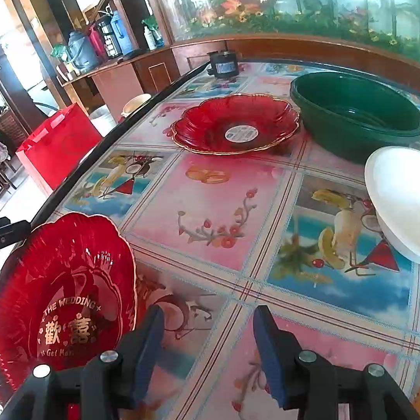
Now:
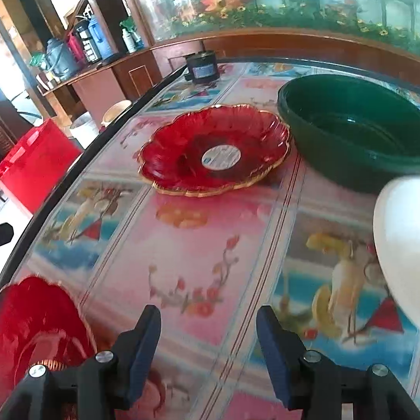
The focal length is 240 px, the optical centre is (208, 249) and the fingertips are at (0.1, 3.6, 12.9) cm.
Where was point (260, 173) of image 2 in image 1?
[275, 142]
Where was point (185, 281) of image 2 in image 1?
[210, 221]
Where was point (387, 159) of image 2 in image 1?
[378, 131]
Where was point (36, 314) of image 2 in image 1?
[74, 241]
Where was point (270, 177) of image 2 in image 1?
[283, 148]
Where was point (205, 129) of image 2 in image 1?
[228, 112]
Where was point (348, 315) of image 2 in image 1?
[349, 251]
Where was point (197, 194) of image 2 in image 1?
[224, 153]
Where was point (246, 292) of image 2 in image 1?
[262, 230]
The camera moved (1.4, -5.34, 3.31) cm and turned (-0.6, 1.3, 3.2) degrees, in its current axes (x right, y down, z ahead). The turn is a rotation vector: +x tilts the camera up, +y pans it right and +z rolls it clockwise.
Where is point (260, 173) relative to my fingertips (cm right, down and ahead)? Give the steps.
Same point in image 1: (275, 142)
Lens distortion: too large to triangulate
Depth ≈ 19.9 cm
Right of the camera ≈ 4.5 cm
Down from the camera ≈ -6.6 cm
Offset = (right, down, depth) − fingertips = (4.5, -6.6, 19.9) − (0.1, 3.6, 12.9) = (4.4, -10.2, 7.0) cm
Between the fingers? no
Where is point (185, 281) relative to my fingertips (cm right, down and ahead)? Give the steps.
Same point in image 1: (210, 221)
Lens distortion: small
Without the rotation = (210, 221) rotated by (0.6, -1.3, -3.2) degrees = (203, 219)
Parallax in y = 219 − 281 = -62 px
Pixels from centre = 219 − 249 = -30 px
Depth = (focal length × move down − pixels from centre × move ahead) ÷ parallax = (240 × (-5.34) − (-30) × 3.31) ÷ (-62) = (-1281.6 − (-99.3)) ÷ (-62) = -1182.3 ÷ (-62) = 19.1 cm
Right of the camera = (x − centre x) × depth ÷ focal length = (185 − 208) × 19.1 ÷ 240 = -1.8 cm
Down from the camera = (y − centre y) × depth ÷ focal length = (281 − 249) × 19.1 ÷ 240 = 2.5 cm
Offset = (right, down, depth) − fingertips = (-1.8, 2.5, 19.1) − (0.1, 3.6, 12.9) = (-1.9, -1.1, 6.2) cm
Between the fingers? no
